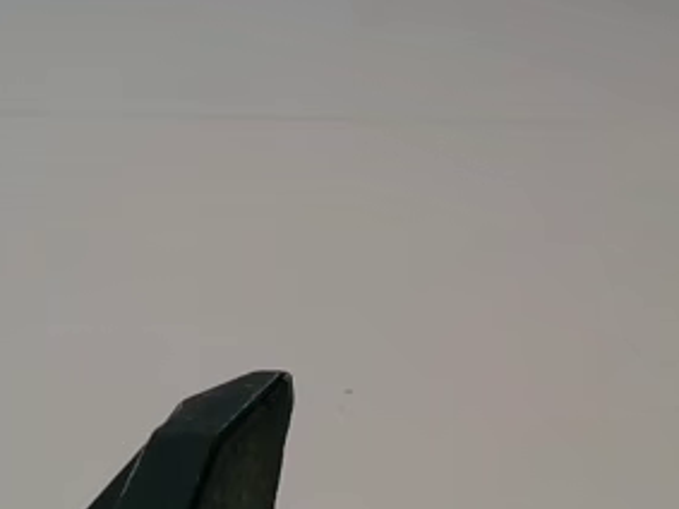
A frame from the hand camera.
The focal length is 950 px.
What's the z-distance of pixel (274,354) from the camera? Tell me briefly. Around 0.313 meters.
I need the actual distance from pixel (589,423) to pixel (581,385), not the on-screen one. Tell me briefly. Estimated: 0.017 meters.
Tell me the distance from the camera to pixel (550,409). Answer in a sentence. I'd estimate 0.287 meters.
